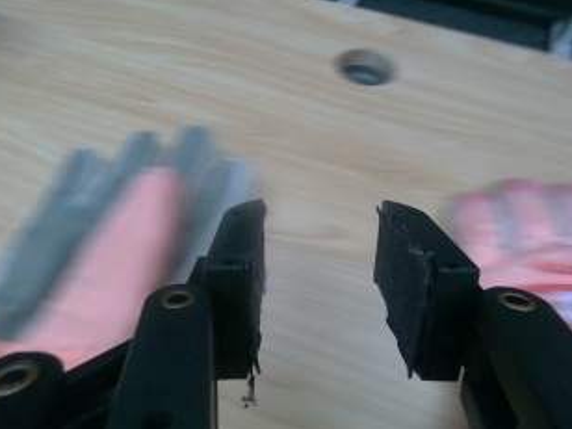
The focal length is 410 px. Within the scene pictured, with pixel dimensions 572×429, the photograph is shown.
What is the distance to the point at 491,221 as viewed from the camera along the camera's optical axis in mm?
222

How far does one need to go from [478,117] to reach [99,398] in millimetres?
321

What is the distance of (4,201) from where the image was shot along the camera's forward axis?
0.807 ft

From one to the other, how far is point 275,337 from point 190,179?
99 millimetres

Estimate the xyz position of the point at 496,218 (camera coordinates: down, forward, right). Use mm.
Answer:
(2, 223, 116)

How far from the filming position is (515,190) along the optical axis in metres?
0.24

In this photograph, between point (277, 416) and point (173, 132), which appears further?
point (173, 132)

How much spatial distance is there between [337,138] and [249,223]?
211 mm

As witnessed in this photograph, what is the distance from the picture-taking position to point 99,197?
229 millimetres

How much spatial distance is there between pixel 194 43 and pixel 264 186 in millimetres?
162

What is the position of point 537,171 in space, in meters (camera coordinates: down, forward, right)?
(-0.030, 0.283, 0.176)

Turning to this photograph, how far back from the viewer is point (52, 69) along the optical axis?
315mm

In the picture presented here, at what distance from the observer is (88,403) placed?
0.201 ft

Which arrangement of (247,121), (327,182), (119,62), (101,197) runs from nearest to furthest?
(101,197)
(327,182)
(247,121)
(119,62)

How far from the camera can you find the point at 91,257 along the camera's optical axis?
0.18 metres

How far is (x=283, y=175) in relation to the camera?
26.9cm

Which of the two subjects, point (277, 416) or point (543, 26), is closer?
point (277, 416)

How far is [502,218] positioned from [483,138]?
99mm

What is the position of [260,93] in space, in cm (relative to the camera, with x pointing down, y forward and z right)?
(-9.3, 31.2, -1.9)

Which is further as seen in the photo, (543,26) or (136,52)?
(543,26)

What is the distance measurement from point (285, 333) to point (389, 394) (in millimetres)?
59

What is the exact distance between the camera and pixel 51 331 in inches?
6.55

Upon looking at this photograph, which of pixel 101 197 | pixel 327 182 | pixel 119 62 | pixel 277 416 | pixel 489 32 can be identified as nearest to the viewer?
pixel 277 416
